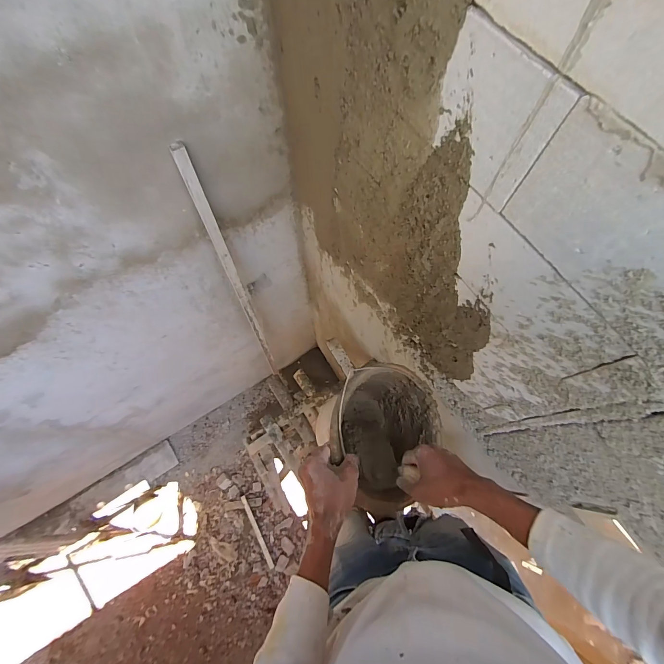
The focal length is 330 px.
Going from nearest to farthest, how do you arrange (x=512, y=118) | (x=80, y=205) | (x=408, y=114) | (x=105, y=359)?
(x=512, y=118) → (x=408, y=114) → (x=80, y=205) → (x=105, y=359)

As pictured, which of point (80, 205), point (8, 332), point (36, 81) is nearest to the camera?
point (36, 81)

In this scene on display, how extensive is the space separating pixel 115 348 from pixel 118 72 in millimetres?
1305

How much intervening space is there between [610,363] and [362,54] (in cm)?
73.4

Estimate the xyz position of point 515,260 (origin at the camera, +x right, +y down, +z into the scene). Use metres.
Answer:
(0.335, -0.130, 0.600)

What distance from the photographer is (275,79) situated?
103.9 centimetres

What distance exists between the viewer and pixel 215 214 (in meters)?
1.329

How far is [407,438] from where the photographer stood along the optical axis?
73.0cm

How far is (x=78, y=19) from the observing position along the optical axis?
716mm

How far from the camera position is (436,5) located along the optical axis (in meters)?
0.475

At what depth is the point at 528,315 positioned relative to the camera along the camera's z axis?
0.643 metres

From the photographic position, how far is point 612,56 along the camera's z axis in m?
0.344

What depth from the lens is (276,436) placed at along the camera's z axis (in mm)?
1573

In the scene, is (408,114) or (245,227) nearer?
(408,114)

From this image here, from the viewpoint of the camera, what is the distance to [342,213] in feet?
3.845

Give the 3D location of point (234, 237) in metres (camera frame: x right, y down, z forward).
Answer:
(-0.443, -0.428, 1.494)

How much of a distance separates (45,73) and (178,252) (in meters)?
0.697

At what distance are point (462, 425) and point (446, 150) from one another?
94.8cm

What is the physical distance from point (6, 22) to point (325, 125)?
70.4 cm

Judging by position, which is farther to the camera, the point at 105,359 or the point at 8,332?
the point at 105,359

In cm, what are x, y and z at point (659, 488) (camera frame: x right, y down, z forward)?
(57.8, 27.6, 58.2)

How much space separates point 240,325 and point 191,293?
545mm

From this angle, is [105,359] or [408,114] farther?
[105,359]
